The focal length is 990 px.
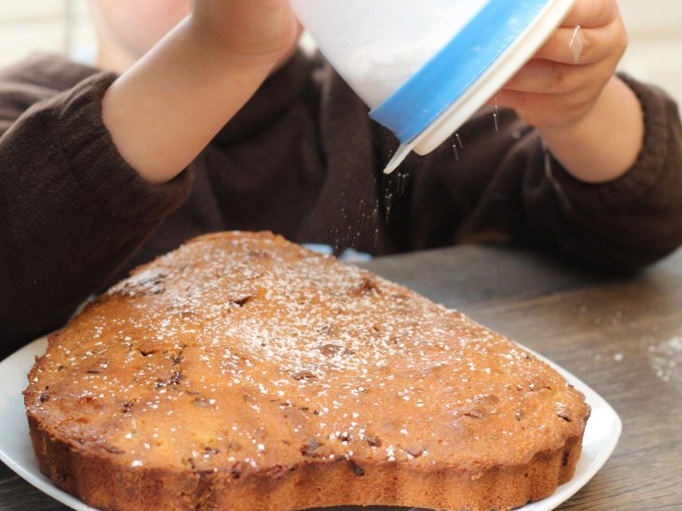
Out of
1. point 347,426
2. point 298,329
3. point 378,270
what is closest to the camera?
point 347,426

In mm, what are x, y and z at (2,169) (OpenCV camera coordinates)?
(-248, -63, 717)

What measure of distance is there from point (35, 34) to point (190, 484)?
1.64 m

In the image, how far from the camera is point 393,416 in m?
0.54

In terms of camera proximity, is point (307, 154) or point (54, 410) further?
point (307, 154)

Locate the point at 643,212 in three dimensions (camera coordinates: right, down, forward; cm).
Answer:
(30, -4, 98)

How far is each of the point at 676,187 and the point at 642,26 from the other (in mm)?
1456

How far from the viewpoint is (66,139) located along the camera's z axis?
0.70m

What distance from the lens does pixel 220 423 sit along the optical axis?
0.52 meters

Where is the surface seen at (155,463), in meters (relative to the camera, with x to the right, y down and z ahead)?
(-0.09, 0.10, 0.49)

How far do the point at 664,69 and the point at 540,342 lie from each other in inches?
68.9

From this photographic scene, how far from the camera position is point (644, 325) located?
2.81ft

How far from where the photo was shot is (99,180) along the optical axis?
696mm

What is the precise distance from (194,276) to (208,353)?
0.13 meters

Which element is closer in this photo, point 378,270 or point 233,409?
point 233,409

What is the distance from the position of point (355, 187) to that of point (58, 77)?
484 millimetres

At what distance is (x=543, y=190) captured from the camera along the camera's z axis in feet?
3.41

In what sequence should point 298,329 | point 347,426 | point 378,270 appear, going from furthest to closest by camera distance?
point 378,270 > point 298,329 > point 347,426

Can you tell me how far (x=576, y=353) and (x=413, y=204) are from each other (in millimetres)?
441

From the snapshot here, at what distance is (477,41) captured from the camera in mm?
512

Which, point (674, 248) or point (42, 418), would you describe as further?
point (674, 248)

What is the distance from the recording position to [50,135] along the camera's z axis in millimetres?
705

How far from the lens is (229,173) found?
1.09m
